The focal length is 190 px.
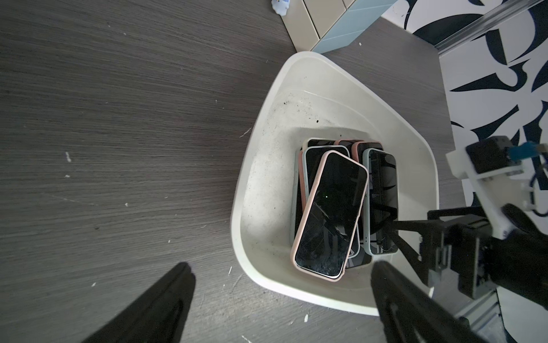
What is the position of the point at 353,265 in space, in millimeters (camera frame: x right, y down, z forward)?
(114, 138, 283)

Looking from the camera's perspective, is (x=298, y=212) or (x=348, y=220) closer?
(x=348, y=220)

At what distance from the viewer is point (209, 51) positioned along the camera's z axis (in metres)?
0.269

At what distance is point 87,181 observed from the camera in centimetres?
19.3

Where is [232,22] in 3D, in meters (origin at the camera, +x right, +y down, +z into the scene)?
(-0.069, -0.205, 0.292)

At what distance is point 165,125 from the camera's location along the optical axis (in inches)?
9.08

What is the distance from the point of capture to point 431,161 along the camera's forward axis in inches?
13.28

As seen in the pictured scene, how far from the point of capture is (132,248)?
0.201m

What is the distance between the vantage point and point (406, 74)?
512mm

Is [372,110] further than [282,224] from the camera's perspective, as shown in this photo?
Yes

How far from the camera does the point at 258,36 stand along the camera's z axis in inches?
12.20

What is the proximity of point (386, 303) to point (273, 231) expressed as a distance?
0.655 ft

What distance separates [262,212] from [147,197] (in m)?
0.138

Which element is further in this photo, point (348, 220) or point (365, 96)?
point (365, 96)

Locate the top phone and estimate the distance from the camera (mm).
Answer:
(328, 216), 243 mm

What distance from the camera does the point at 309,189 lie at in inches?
9.72

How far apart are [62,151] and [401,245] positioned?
38.1cm

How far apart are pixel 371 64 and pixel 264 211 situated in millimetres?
405
